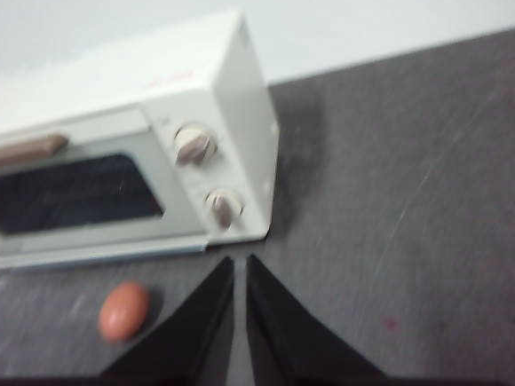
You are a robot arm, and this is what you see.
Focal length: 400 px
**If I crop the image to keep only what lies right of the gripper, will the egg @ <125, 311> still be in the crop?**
no

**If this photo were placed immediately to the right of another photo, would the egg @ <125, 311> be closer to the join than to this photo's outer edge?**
yes

